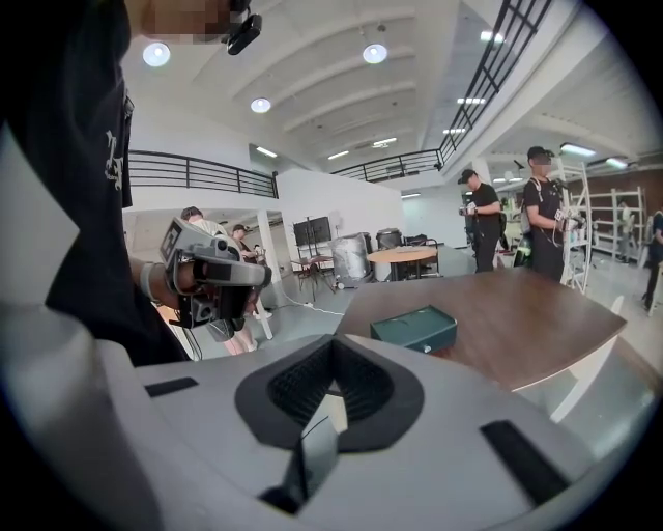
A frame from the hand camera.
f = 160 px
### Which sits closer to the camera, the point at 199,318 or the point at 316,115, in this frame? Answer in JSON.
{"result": "point at 199,318"}

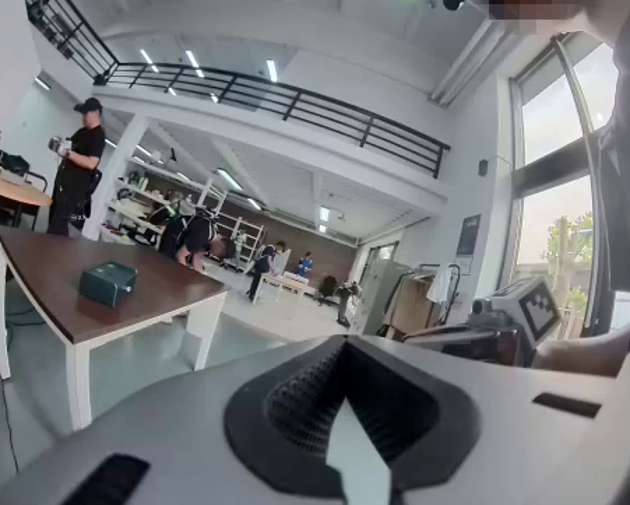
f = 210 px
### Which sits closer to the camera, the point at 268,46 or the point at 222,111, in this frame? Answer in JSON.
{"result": "point at 222,111"}

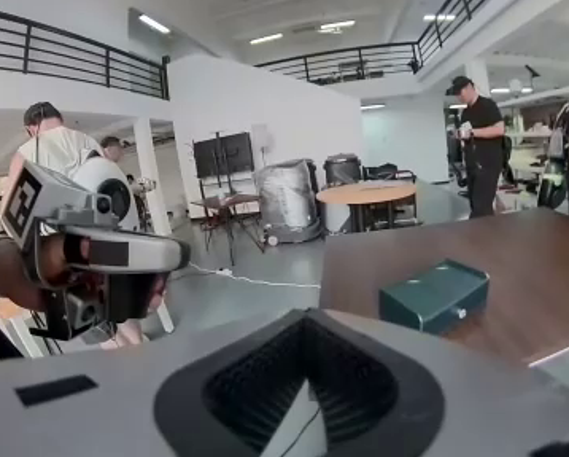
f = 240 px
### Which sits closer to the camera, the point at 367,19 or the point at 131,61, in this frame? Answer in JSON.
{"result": "point at 131,61"}

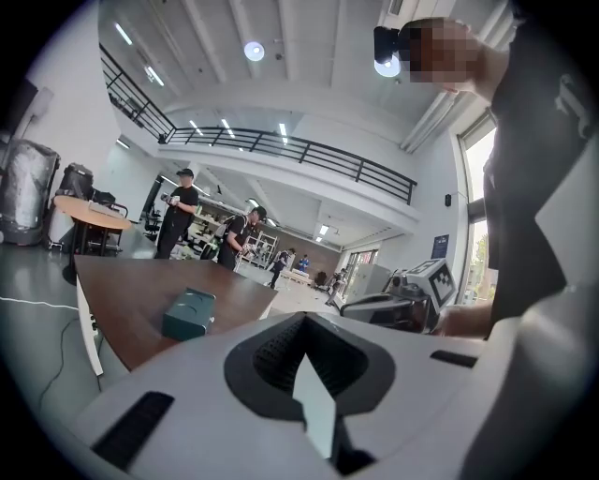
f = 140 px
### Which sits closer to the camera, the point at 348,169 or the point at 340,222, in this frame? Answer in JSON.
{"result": "point at 348,169"}

